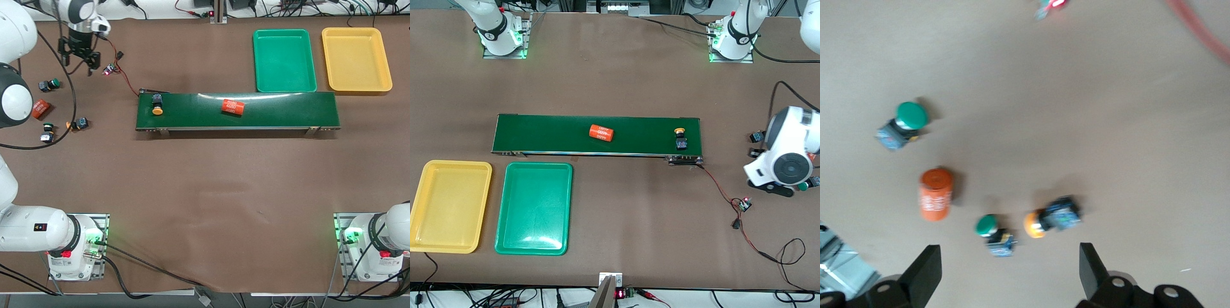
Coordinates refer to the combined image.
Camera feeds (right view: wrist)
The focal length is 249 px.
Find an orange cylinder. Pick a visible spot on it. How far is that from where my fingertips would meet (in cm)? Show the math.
Where the fingertips would meet: at (1011, 250), depth ≈ 16.4 cm
Orange cylinder: at (935, 194), depth ≈ 36.6 cm
Ahead = object depth - fingertip depth = 36.6 - 16.4 = 20.2 cm
Right of the fingertips ≈ -12.5 cm
Down from the fingertips ≈ -0.6 cm
Straight-line distance = √(ahead² + right² + down²) = √(20.2² + (-12.5)² + (-0.6)²) = 23.8 cm
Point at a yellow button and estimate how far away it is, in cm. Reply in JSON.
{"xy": [1052, 216], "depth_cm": 34.6}
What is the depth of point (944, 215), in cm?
40.8
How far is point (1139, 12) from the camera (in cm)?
21.2
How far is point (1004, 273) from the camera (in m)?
0.53
